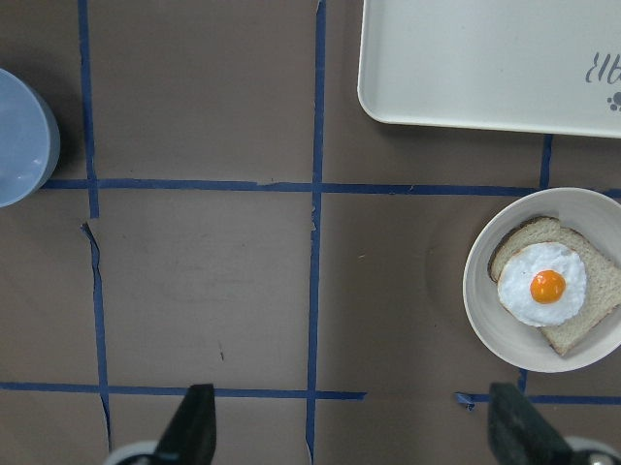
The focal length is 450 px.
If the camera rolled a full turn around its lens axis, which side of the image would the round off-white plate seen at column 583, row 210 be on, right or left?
right
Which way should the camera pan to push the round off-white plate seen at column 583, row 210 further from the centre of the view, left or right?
left
